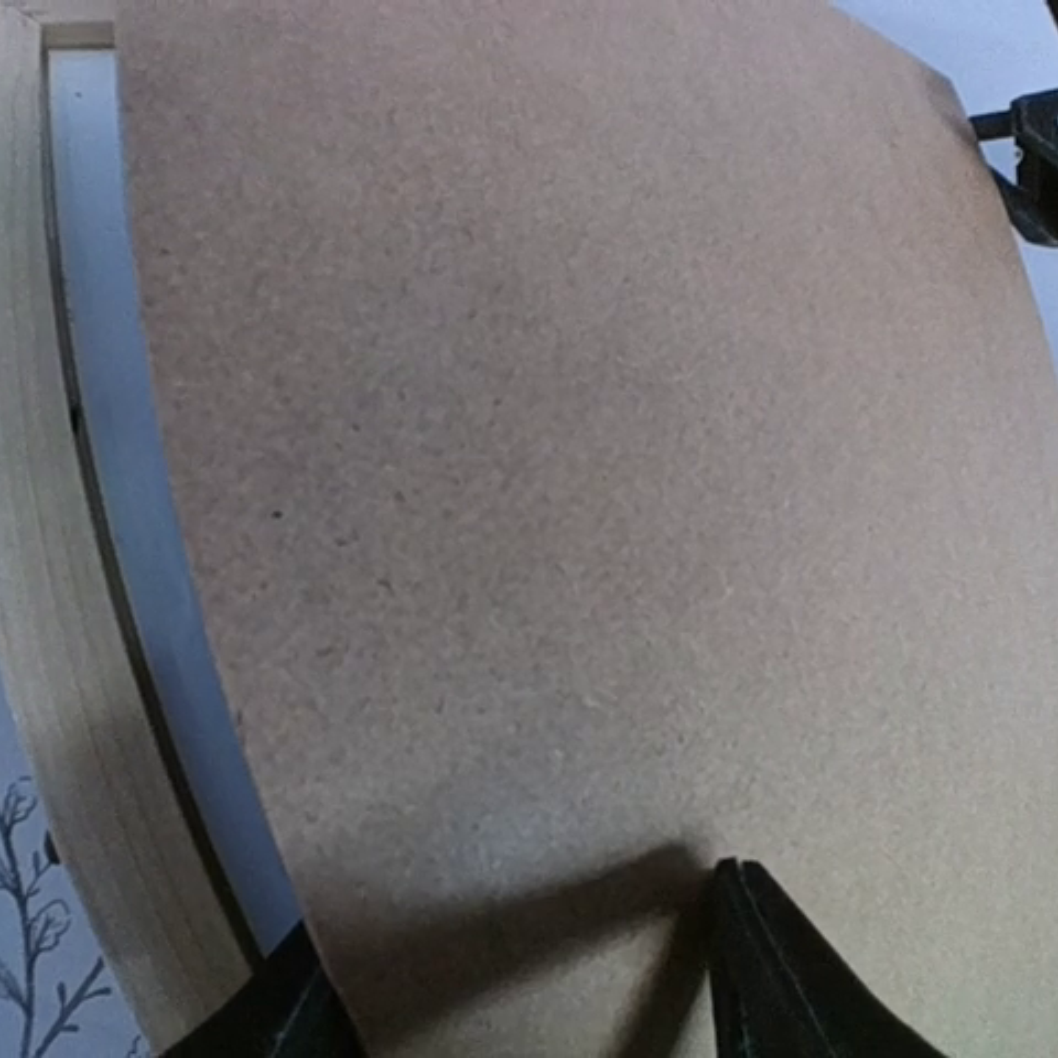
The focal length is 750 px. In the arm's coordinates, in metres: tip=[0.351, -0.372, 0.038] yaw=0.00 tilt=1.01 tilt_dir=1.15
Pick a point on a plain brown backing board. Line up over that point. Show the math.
Plain brown backing board: pixel (616, 430)
Going straight down, the gripper lands at: (551, 898)
Offset right in the image ~ -0.003 m
Offset up in the image ~ 0.061 m
Image right, in the arm's axes = (cos(yaw), sin(yaw)) = (cos(0.00), sin(0.00)) = (1.000, 0.000)
Image up, in the arm's axes = (-sin(yaw), cos(yaw)) = (0.000, 1.000)
Move = offset right * image right + offset up * image up = -0.003 * (1.000, 0.000) + 0.061 * (0.000, 1.000) = (-0.003, 0.061) m
Goal = tip + move = (0.351, -0.372) + (-0.003, 0.061) = (0.348, -0.311) m
Length of the move = sqrt((-0.003)**2 + 0.061**2) = 0.061 m
Lined up before moving (within 0.02 m)? 0.061 >= 0.02, so no
